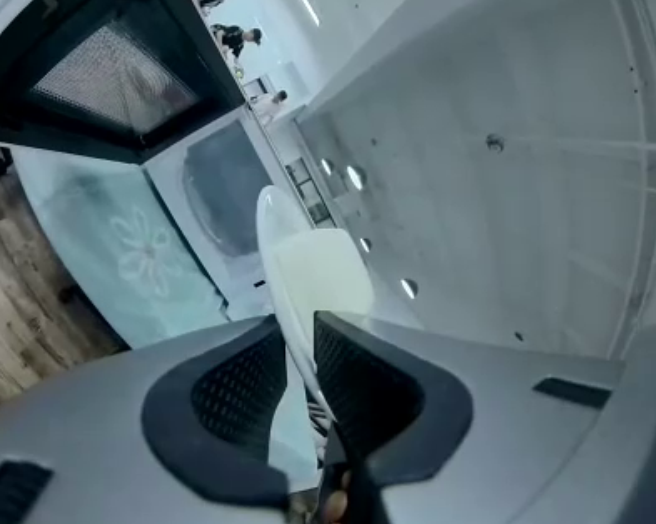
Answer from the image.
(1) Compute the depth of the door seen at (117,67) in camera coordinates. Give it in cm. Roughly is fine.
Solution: 14 cm.
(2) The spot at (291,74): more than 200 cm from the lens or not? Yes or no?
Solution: Yes.
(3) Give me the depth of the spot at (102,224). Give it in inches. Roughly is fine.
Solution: 10 in.
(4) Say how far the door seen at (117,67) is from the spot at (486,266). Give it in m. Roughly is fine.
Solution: 4.18 m.
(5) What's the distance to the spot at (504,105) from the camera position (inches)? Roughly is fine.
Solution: 71 in.
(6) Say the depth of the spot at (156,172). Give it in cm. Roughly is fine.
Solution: 38 cm.
